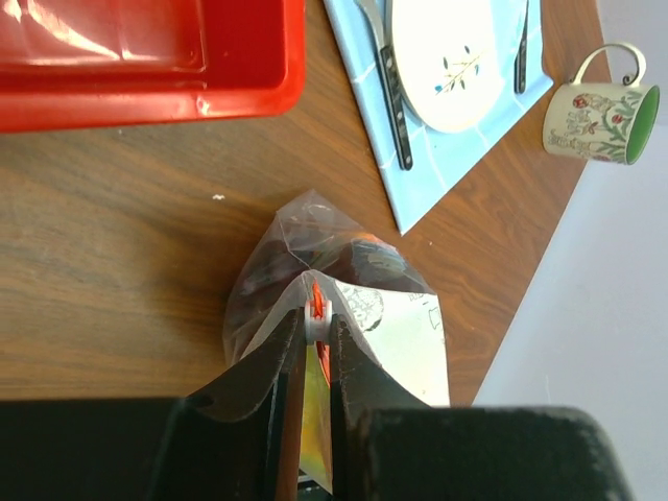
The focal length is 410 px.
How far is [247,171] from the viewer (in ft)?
0.951

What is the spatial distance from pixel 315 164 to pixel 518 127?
1.107ft

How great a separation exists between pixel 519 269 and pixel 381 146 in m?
0.441

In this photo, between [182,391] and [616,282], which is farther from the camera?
[616,282]

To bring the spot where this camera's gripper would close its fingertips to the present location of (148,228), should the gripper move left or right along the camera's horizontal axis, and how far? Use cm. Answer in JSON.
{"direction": "left", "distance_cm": 11.3}

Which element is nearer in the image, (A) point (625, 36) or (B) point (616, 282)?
(A) point (625, 36)

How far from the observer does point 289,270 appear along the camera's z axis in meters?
0.243

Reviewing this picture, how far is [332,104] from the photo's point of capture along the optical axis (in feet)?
1.050

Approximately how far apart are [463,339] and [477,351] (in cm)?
7.2

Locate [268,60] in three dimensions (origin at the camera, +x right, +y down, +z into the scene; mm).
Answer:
(-36, -97, 203)

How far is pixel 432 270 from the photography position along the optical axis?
50.2 centimetres

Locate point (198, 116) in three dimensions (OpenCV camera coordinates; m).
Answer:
(-0.062, -0.060, 0.178)

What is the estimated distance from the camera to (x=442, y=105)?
15.54 inches

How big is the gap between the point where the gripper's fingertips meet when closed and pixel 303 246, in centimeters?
11.0

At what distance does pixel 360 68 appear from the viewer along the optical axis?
0.315 m

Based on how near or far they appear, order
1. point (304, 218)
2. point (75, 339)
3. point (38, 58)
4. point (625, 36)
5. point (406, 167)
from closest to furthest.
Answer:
point (38, 58) → point (75, 339) → point (304, 218) → point (406, 167) → point (625, 36)

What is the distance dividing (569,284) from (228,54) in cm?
75.3

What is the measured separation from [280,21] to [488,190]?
16.05 inches

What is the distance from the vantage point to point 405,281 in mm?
217

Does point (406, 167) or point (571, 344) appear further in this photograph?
point (571, 344)

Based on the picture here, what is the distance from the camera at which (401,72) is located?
1.115ft

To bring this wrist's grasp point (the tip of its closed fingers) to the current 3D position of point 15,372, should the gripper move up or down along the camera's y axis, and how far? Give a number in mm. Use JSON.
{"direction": "down", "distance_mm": 44}

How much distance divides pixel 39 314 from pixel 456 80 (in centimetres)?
39.0

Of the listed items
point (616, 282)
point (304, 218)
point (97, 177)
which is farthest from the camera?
point (616, 282)

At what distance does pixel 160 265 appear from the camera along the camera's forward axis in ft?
0.882

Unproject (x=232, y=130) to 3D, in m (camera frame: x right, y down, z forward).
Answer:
(-0.073, -0.082, 0.272)

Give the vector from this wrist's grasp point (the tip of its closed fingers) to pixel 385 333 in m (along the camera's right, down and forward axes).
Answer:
(0.030, 0.014, 0.049)
